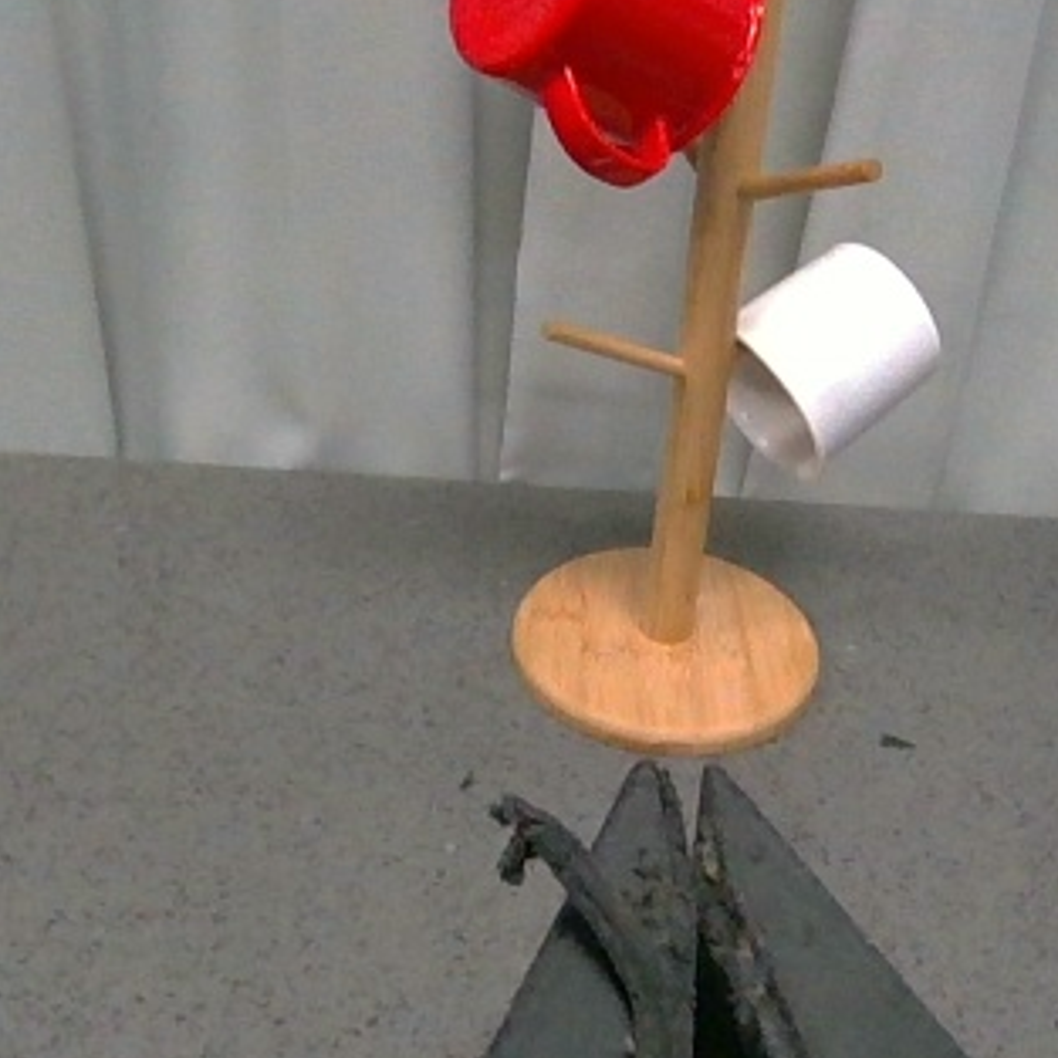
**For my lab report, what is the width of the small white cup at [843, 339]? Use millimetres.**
I'd put it at 63 millimetres.

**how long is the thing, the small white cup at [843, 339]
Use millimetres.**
It's 90 millimetres long.

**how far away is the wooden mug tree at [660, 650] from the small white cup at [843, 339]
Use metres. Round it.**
Looks like 0.15 metres.

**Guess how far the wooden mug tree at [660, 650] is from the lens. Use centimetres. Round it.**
The depth is 56 centimetres.

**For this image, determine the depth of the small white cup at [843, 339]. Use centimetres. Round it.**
Roughly 49 centimetres from the viewpoint.

